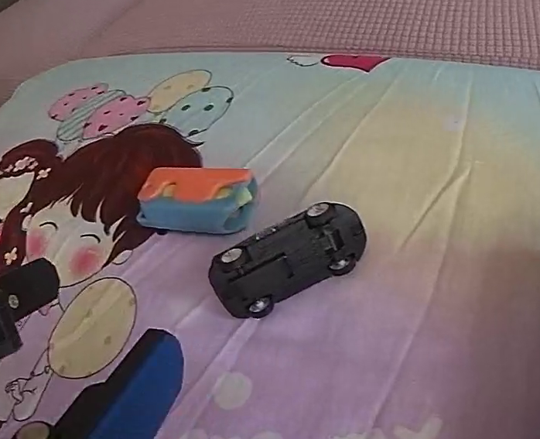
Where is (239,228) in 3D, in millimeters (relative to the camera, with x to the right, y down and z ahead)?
(-17, 5, 260)

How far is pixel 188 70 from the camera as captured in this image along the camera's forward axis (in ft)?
1.351

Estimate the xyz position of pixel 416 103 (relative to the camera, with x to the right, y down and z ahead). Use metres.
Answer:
(0.092, -0.074, 0.285)

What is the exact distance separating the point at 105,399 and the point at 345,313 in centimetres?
13.8

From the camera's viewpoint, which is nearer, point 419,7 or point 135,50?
point 419,7

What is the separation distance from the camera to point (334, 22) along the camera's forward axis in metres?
0.419

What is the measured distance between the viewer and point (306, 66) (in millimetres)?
360

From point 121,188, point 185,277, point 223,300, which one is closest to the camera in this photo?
point 223,300

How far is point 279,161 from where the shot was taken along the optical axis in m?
0.287

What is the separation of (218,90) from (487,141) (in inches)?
8.32

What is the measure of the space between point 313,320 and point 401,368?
4.7cm

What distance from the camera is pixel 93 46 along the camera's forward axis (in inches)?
23.77

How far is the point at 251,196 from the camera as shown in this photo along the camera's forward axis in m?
0.274

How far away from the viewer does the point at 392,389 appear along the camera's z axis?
0.586 ft

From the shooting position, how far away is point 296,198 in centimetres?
26.4

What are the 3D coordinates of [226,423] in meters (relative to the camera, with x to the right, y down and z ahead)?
(-0.022, 0.087, 0.193)

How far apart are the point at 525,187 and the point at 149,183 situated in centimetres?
21.3

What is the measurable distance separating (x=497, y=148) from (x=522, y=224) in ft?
0.183

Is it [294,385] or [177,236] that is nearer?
[294,385]

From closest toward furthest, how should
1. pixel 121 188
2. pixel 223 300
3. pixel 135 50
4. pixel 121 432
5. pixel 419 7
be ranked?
1. pixel 121 432
2. pixel 223 300
3. pixel 121 188
4. pixel 419 7
5. pixel 135 50

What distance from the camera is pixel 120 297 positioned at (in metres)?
0.258

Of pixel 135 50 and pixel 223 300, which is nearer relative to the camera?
pixel 223 300

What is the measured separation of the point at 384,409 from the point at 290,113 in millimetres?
205
